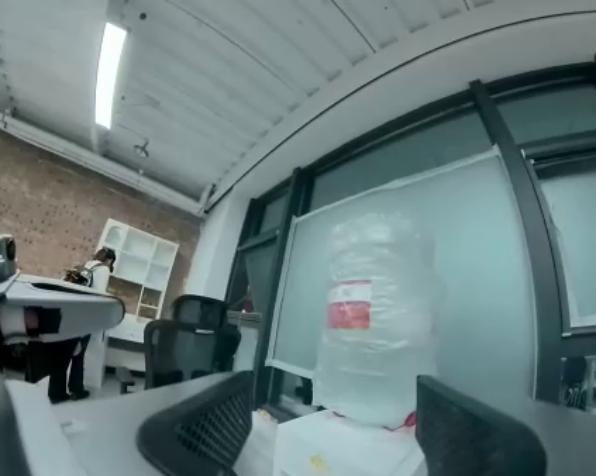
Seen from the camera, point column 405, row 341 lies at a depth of 0.32 meters.
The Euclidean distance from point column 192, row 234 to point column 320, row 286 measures 2.63 meters.
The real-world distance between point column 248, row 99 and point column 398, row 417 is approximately 2.34 meters.
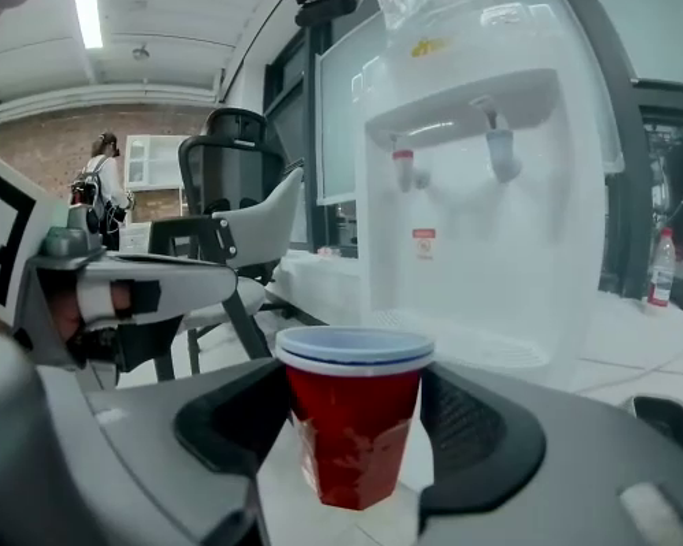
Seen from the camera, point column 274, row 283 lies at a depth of 1.47 meters.
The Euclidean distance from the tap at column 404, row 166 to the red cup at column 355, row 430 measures 0.24 meters.
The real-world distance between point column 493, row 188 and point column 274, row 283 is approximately 1.46 meters.
